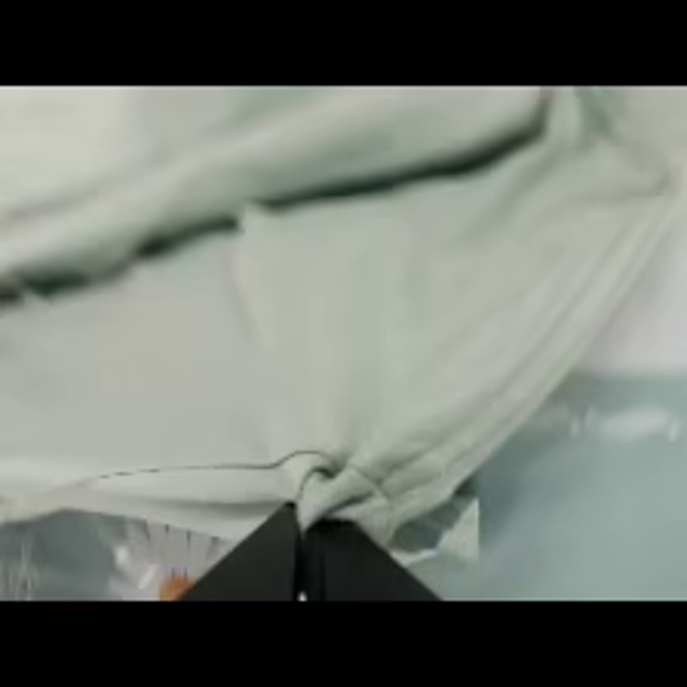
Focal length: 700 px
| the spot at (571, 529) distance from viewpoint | 28.2 centimetres. |
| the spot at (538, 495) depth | 28.8 centimetres. |
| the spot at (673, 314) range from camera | 25.3 centimetres. |
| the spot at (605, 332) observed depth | 26.7 centimetres. |
